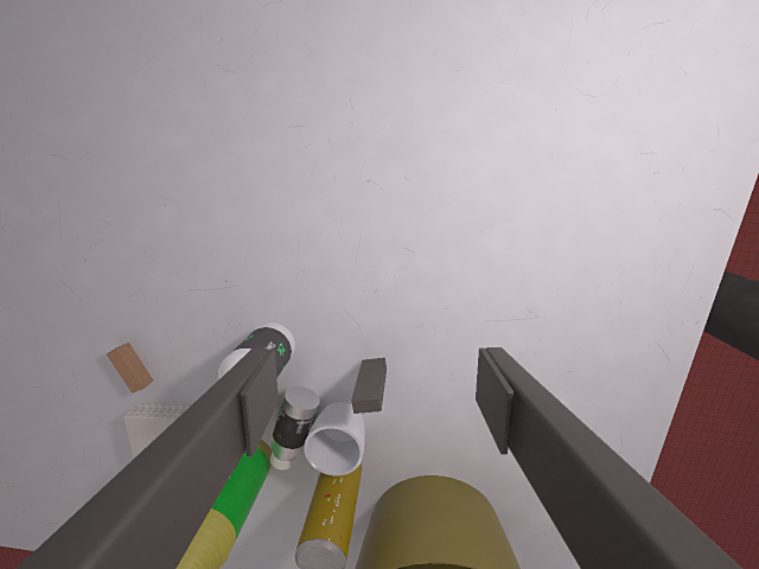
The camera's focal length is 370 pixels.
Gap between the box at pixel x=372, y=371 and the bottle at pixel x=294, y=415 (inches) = 2.5
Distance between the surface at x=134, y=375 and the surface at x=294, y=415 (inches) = 8.4
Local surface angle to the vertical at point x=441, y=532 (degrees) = 7
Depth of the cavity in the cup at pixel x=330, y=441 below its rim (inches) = 1.9
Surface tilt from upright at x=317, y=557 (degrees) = 90
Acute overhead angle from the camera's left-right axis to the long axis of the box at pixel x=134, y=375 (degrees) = 66
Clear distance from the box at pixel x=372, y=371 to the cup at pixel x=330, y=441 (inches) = 1.8
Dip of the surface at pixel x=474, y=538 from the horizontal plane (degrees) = 83
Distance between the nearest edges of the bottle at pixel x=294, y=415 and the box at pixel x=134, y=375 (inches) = 6.8
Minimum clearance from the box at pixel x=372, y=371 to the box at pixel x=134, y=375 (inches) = 11.0
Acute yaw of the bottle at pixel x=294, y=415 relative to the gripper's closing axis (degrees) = 71
